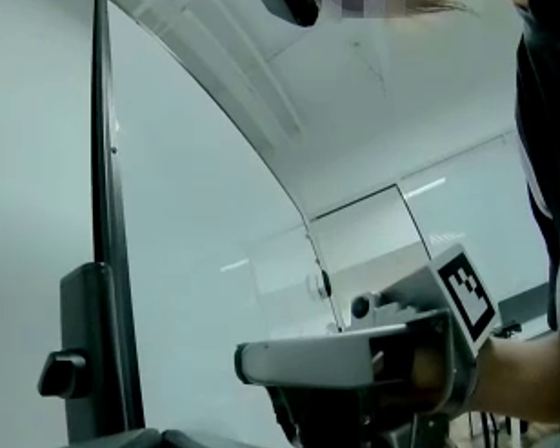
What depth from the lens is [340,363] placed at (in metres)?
0.148

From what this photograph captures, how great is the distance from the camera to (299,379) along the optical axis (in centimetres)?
14.4

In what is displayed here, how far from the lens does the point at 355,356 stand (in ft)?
0.496

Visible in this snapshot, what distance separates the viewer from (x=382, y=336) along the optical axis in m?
0.163

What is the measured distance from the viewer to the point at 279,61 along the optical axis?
98.76 inches

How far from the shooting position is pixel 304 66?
2.663 meters

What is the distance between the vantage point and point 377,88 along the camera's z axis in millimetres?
3025

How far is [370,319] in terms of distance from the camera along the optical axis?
0.808 ft
